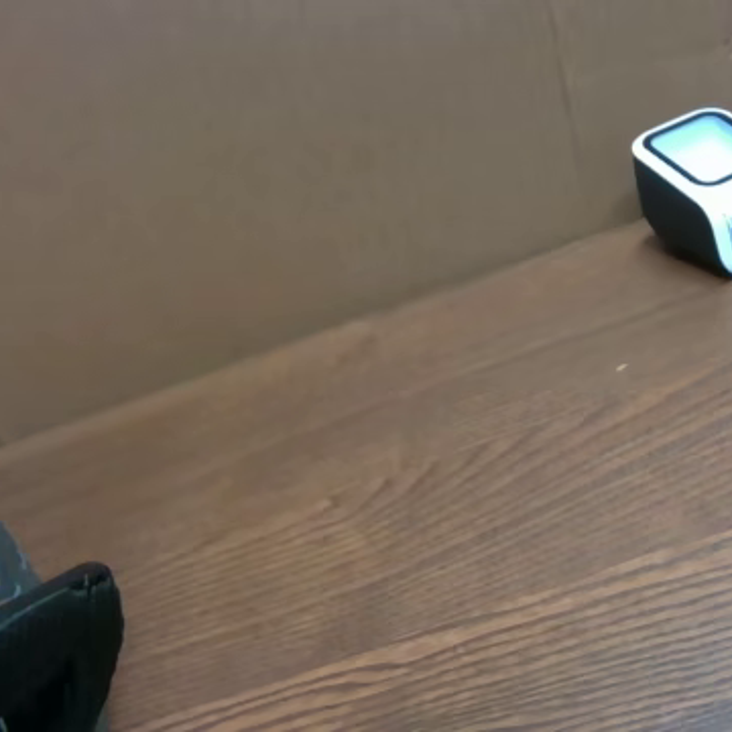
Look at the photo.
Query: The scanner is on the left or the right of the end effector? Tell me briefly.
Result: Going by the photo, right.
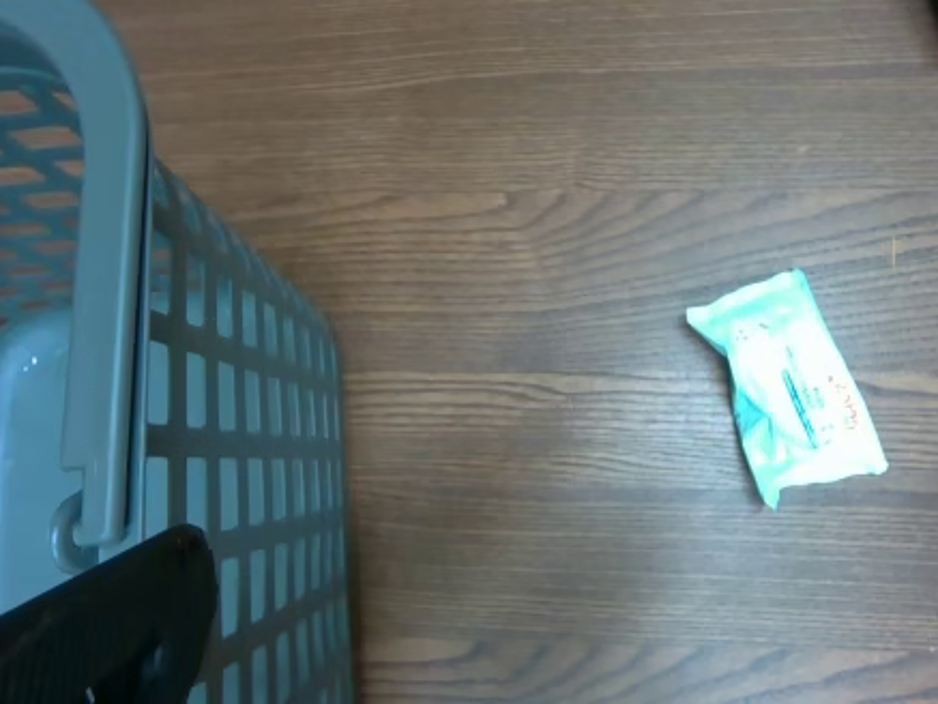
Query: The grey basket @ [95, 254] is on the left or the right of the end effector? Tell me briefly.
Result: Going by the photo, left.
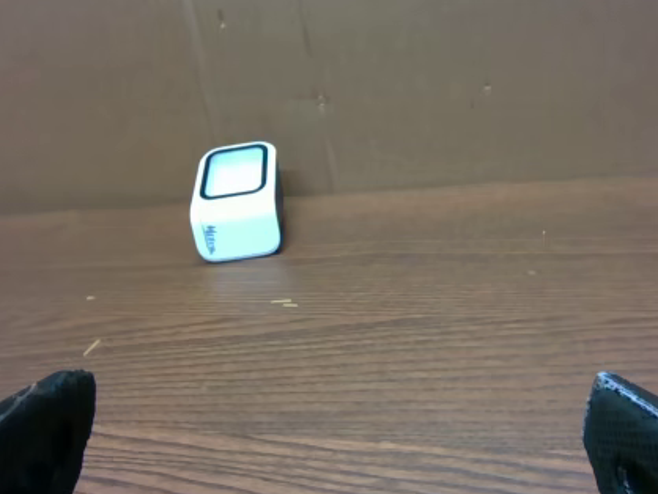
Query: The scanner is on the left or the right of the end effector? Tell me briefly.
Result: Going by the photo, left.
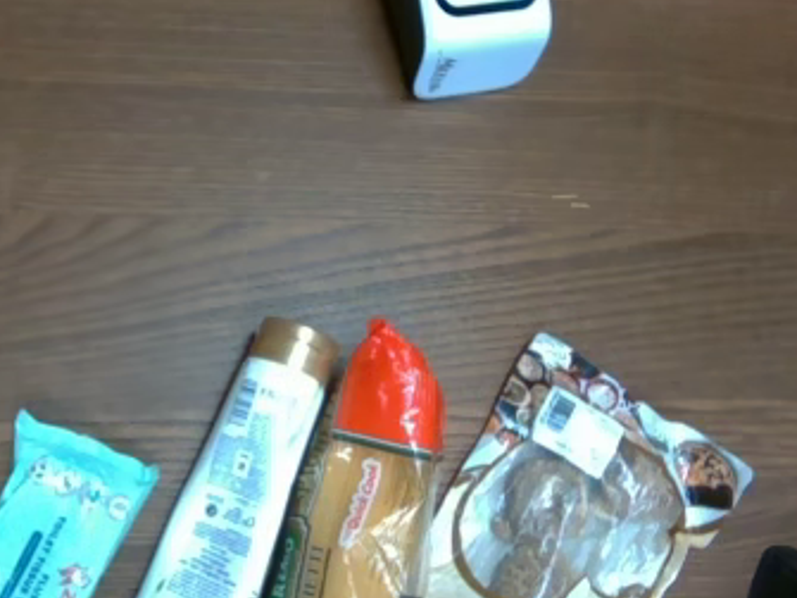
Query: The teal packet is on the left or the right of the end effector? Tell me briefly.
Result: Going by the photo, left.
